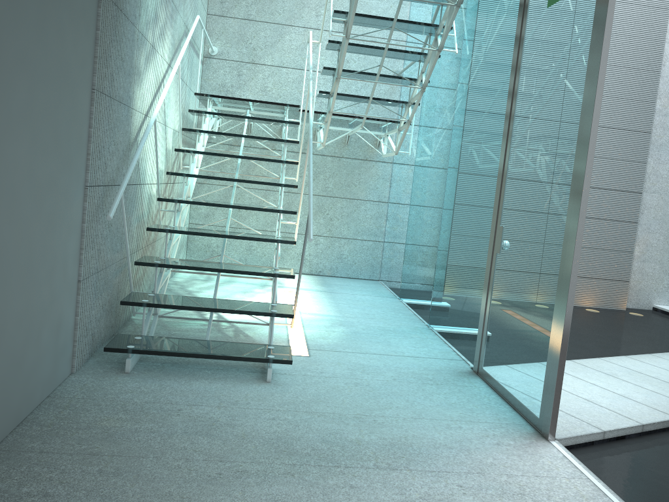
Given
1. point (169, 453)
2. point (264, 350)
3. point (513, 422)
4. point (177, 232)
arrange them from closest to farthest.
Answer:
point (169, 453) → point (513, 422) → point (264, 350) → point (177, 232)

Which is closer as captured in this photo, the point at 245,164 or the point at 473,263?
the point at 473,263

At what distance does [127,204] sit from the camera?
315 centimetres

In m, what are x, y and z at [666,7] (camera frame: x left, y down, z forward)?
(-3.36, -2.26, 5.86)

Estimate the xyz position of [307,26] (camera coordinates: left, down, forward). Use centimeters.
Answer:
(26, -200, 566)

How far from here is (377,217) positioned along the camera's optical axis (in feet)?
19.4

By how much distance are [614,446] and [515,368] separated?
1.65 feet

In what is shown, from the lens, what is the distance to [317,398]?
251 cm

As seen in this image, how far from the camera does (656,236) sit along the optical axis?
20.6ft

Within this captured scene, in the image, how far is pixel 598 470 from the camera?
222 cm

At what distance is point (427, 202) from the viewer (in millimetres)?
4426

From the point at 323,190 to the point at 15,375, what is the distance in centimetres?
412

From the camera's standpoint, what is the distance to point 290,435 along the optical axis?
211cm

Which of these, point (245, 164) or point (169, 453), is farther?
point (245, 164)

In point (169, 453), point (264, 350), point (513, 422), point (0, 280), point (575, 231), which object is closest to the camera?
point (0, 280)

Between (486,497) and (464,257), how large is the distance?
1841 millimetres

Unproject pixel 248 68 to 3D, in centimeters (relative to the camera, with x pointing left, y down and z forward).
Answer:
(84, -157, 563)

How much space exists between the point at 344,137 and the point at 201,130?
200 cm

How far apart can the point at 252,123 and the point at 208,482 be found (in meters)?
4.31

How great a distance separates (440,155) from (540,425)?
2.28m

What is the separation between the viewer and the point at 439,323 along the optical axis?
3.86 meters

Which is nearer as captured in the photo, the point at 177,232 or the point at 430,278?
the point at 177,232

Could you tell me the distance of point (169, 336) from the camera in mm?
3201
